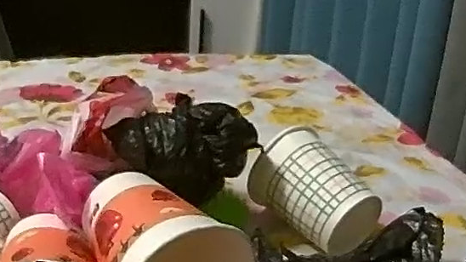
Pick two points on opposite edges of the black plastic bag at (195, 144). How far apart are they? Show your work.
Actual size ≈ 7.2 cm
Edges: (142, 114), (242, 172)
Apparent size = √((242 − 142)² + (172 − 114)²) = 116 px
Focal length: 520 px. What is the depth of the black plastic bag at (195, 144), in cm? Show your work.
Distance from the camera = focal length × actual size / apparent size = 520 × 7.2 / 116 = 32.3 cm
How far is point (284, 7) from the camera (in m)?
1.36
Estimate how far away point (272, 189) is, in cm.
35.6
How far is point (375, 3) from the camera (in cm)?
90.9
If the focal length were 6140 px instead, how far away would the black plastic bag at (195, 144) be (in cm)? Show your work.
Distance from the camera = focal length × actual size / apparent size = 6140 × 7.2 / 116 = 381.1 cm
